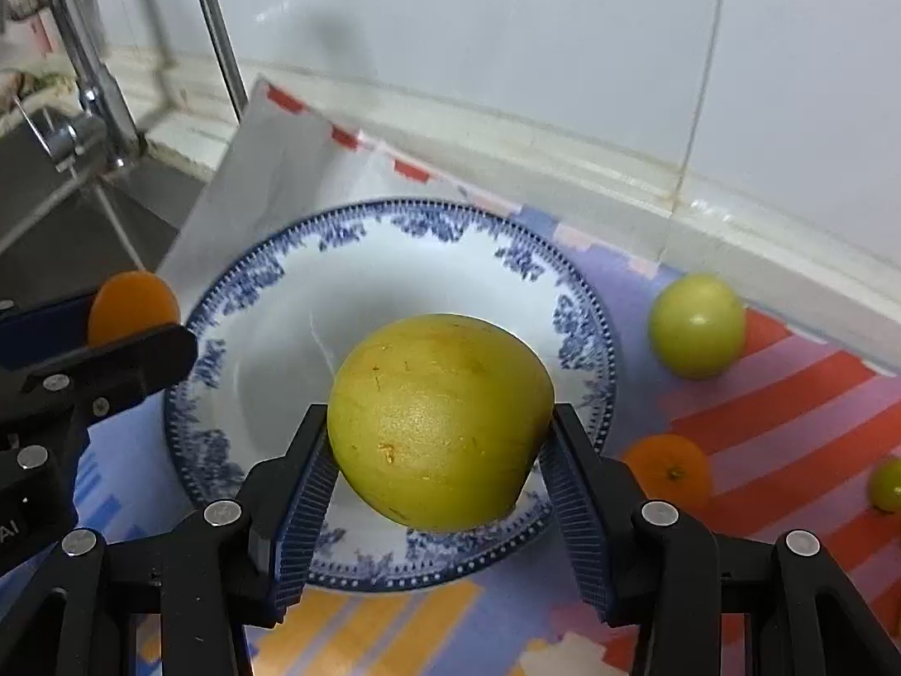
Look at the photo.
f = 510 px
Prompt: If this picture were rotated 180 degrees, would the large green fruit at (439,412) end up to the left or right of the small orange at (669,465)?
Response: right

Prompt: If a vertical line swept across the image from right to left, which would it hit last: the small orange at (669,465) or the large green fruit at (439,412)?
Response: the large green fruit

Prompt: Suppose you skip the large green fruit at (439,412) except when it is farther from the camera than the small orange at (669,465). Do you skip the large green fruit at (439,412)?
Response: yes

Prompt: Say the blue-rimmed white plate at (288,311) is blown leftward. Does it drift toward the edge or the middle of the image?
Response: the edge

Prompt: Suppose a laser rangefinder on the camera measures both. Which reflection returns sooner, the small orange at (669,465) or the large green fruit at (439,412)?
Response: the large green fruit

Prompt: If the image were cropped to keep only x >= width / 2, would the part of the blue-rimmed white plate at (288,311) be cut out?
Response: yes

